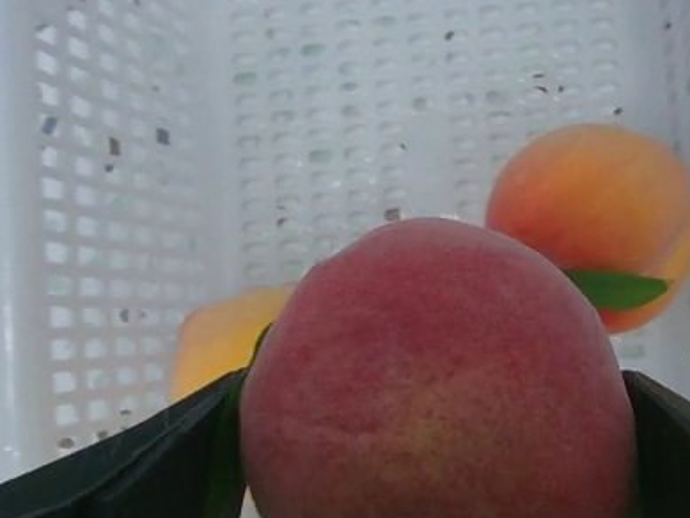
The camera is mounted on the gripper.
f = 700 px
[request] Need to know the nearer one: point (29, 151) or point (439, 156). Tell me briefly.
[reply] Should be point (29, 151).
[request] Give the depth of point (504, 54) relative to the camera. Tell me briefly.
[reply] Roughly 0.304 m from the viewpoint.
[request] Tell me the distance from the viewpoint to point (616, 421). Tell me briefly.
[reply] Roughly 0.109 m from the viewpoint.
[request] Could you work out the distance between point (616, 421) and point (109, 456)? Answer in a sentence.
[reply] My estimate is 0.077 m.
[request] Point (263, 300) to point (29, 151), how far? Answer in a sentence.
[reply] They're about 0.085 m apart.
